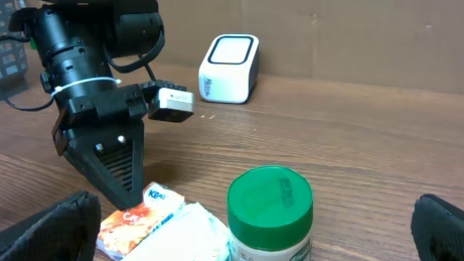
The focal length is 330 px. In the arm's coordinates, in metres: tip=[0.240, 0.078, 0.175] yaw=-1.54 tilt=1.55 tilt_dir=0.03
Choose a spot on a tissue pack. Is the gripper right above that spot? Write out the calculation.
Tissue pack: pixel (135, 218)
Where the gripper would land: below the picture
Error right in the picture ≈ -0.123 m
Error up in the picture ≈ 0.154 m
Picture right, in the arm's axes = (cos(yaw), sin(yaw)) = (cos(-1.54), sin(-1.54)) = (0.031, -1.000)
Picture up, in the arm's axes = (-sin(yaw), cos(yaw)) = (1.000, 0.031)
Move = error right × picture right + error up × picture up = -0.123 × (0.031, -1.000) + 0.154 × (1.000, 0.031) = (0.150, 0.128) m
Target = tip + move = (0.240, 0.078) + (0.150, 0.128) = (0.390, 0.206) m
Distance to move = √(0.150² + 0.128²) = 0.197 m
Lined up (within 0.02 m)? 0.197 ≥ 0.02, so no
